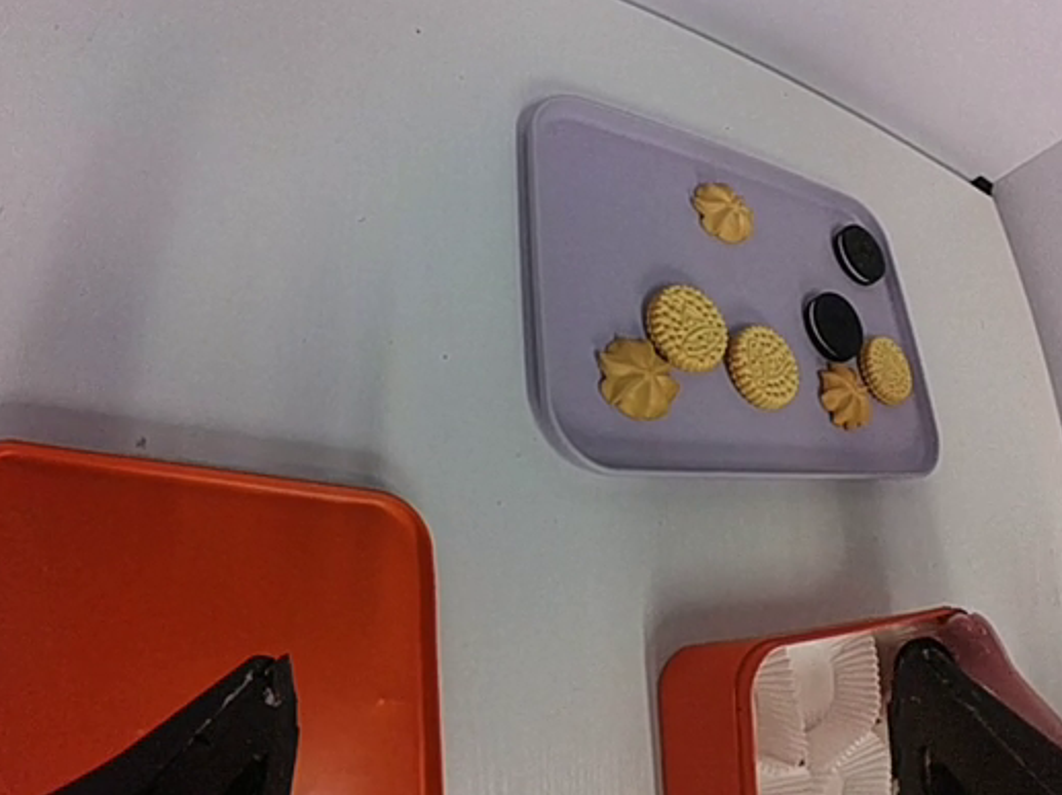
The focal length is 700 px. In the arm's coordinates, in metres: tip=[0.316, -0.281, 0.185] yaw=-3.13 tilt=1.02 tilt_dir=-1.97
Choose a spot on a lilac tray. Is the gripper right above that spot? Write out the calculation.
Lilac tray: at (611, 226)
Going straight down, the gripper lands at: (334, 672)
Error right in the image ≈ 0.118 m
Error up in the image ≈ 0.233 m
Image right, in the arm's axes = (cos(yaw), sin(yaw)) = (cos(-3.13), sin(-3.13)) = (-1.000, -0.012)
Image up, in the arm's axes = (-sin(yaw), cos(yaw)) = (0.012, -1.000)
Move = error right × image right + error up × image up = 0.118 × (-1.000, -0.012) + 0.233 × (0.012, -1.000) = (-0.115, -0.234) m
Goal = tip + move = (0.316, -0.281) + (-0.115, -0.234) = (0.201, -0.515) m
Length of the move = √((-0.115)² + (-0.234)²) = 0.261 m
Lined up (within 0.02 m)? 0.261 ≥ 0.02, so no
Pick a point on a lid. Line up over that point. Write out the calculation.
Lid: at (118, 580)
Going straight down, the gripper lands at: (334, 672)
Error right in the image ≈ -0.083 m
Error up in the image ≈ 0.021 m
Image right, in the arm's axes = (cos(yaw), sin(yaw)) = (cos(-3.13), sin(-3.13)) = (-1.000, -0.012)
Image up, in the arm's axes = (-sin(yaw), cos(yaw)) = (0.012, -1.000)
Move = error right × image right + error up × image up = -0.083 × (-1.000, -0.012) + 0.021 × (0.012, -1.000) = (0.083, -0.020) m
Goal = tip + move = (0.316, -0.281) + (0.083, -0.020) = (0.399, -0.301) m
Length of the move = √(0.083² + (-0.020)²) = 0.085 m
Lined up already (within 0.02 m)? 0.085 ≥ 0.02, so no
